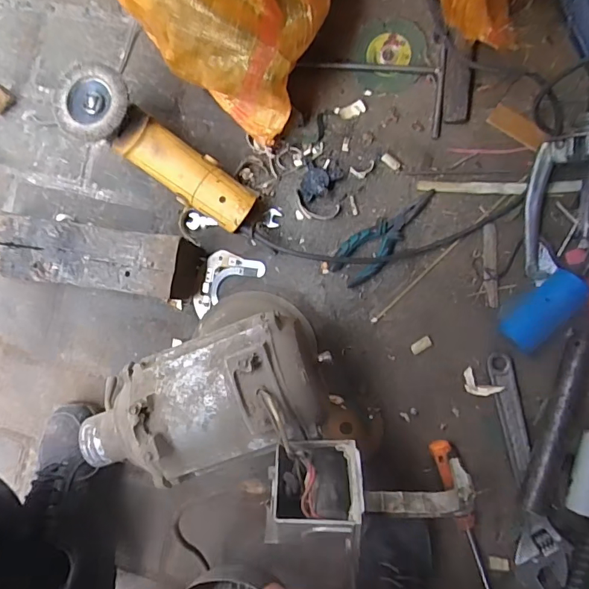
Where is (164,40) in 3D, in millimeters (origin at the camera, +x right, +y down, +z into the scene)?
(-154, -302, 543)

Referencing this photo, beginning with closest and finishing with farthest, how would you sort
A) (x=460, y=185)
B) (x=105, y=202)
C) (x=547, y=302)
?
(x=547, y=302), (x=460, y=185), (x=105, y=202)

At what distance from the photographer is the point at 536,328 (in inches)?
21.97

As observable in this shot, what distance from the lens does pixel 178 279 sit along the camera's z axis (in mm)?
587

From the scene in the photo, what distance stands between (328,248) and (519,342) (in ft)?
0.878

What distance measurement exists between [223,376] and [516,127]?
0.493 metres

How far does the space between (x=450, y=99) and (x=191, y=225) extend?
38.7 cm

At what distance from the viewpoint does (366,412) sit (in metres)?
0.603

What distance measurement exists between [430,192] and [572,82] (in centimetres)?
23.1

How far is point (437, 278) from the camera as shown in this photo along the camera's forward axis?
60.1cm

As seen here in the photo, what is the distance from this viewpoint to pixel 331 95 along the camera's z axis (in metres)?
0.630

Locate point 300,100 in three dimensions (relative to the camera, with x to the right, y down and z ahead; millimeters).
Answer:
(8, -268, 632)

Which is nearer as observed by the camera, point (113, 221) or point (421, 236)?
point (421, 236)

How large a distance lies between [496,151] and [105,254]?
530 mm

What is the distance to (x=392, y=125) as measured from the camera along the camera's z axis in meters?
0.619

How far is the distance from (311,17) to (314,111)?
11.9cm

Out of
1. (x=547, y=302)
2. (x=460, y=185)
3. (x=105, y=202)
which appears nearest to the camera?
(x=547, y=302)

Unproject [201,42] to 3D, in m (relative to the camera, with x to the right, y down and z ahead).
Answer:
(-0.106, -0.289, 0.523)

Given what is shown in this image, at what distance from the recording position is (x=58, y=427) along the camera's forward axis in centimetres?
62.5

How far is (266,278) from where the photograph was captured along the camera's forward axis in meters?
0.633

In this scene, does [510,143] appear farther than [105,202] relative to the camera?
No

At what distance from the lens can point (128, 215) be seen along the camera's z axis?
67.0 cm

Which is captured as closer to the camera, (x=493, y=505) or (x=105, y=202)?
(x=493, y=505)
